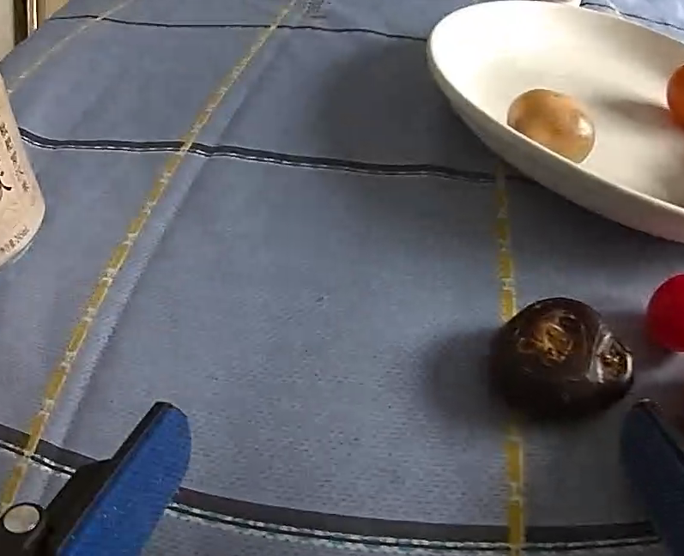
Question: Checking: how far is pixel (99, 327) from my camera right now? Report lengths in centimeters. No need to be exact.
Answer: About 19 centimeters.

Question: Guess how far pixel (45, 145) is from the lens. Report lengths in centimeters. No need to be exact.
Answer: It's roughly 27 centimeters from the lens.

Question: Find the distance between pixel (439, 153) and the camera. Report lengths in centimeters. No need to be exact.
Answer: The camera is 26 centimeters from pixel (439, 153).

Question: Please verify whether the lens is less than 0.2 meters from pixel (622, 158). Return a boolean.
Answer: false

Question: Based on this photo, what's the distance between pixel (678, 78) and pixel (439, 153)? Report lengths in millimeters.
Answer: Around 171 millimeters, point to point.

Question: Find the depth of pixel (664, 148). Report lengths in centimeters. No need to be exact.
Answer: The depth is 26 centimeters.

